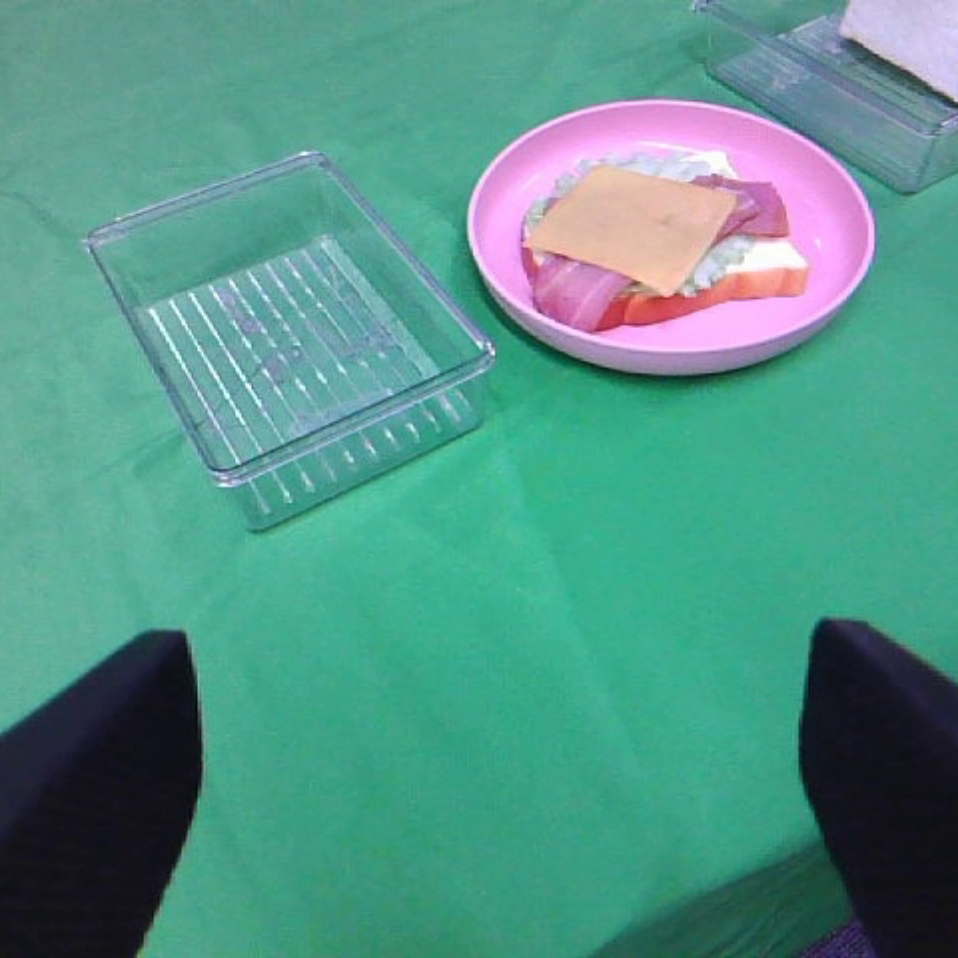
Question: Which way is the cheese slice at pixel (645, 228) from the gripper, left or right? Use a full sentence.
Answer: The side of the gripper that the cheese slice at pixel (645, 228) is on is the right.

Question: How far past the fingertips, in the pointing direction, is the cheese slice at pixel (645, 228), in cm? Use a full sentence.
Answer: Ignoring sideways offset, the cheese slice at pixel (645, 228) is ahead of the fingertips along the tool axis by 41.3 cm.

